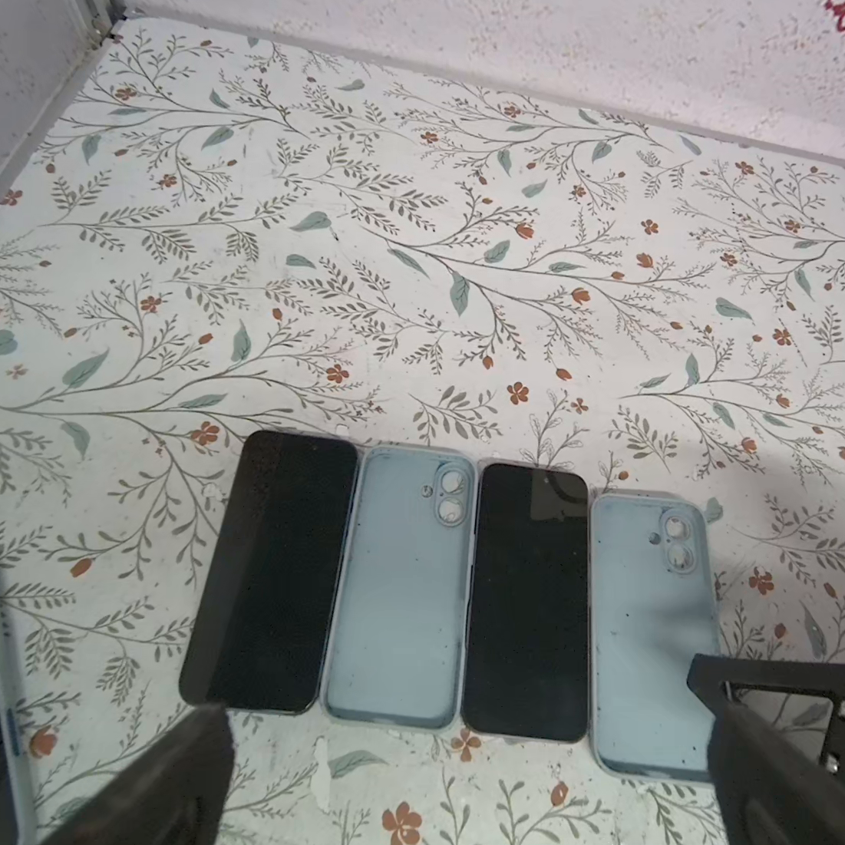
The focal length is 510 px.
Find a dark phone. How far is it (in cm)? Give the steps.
Position in the image: (527, 692)
Endpoints: (471, 597), (588, 606)
Span in pixels = sqrt((588 - 471)^2 + (606 - 597)^2) = 117 px
Physical span: about 7.0 cm
Depth = focal length * physical span / span in pixels = 510 * 7.0 / 117 = 30.5 cm
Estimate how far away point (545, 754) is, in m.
0.28
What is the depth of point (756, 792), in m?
0.08
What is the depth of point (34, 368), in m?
0.33
